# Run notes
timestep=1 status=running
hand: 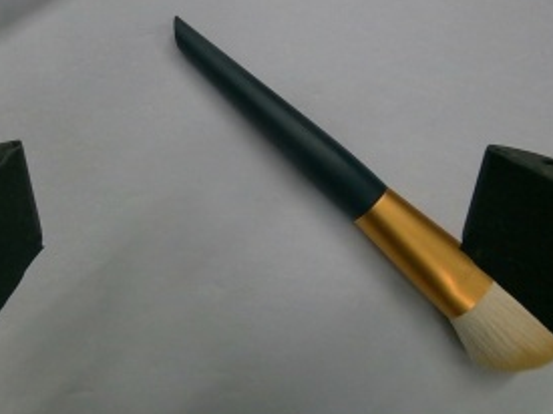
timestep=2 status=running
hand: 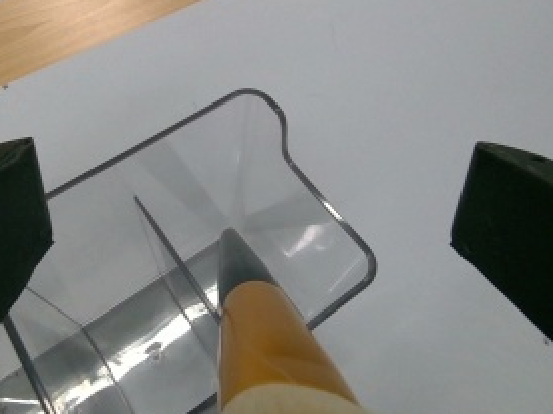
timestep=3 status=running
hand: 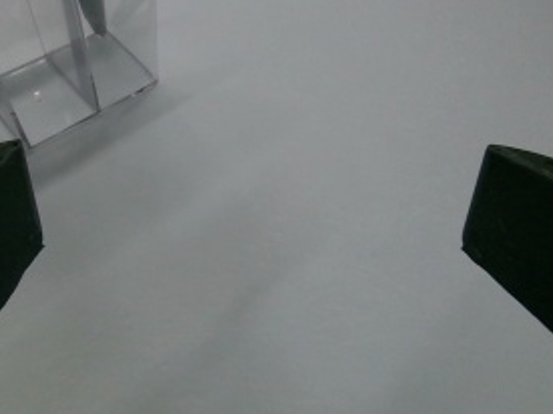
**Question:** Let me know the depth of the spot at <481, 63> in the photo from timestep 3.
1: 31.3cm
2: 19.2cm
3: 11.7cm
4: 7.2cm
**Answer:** 1

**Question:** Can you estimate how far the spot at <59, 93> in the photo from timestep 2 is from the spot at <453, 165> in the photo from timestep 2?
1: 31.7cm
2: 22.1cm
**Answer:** 2

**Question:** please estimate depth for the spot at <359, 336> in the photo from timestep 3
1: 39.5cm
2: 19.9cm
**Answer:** 2

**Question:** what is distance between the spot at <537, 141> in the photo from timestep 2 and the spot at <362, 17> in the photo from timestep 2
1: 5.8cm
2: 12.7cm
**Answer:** 2

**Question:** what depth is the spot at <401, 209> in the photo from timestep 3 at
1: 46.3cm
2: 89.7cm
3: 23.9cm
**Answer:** 3

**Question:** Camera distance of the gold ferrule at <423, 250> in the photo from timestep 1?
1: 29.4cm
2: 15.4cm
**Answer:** 2

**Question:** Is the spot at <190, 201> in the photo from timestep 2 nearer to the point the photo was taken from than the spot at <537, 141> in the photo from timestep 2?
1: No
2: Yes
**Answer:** 2

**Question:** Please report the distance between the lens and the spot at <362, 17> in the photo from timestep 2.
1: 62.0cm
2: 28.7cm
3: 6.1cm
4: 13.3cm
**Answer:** 2

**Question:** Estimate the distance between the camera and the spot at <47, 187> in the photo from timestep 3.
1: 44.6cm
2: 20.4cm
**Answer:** 2

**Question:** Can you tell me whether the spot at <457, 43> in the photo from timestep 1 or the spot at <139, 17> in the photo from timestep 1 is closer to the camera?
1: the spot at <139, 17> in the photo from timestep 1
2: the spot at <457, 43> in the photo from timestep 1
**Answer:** 1

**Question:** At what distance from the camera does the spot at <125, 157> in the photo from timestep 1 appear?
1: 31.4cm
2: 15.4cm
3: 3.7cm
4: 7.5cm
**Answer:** 2

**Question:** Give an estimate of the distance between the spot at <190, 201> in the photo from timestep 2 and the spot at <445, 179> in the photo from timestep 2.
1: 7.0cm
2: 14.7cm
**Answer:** 2

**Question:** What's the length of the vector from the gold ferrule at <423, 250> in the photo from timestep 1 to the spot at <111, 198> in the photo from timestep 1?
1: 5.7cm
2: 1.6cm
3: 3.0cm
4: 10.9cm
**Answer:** 4

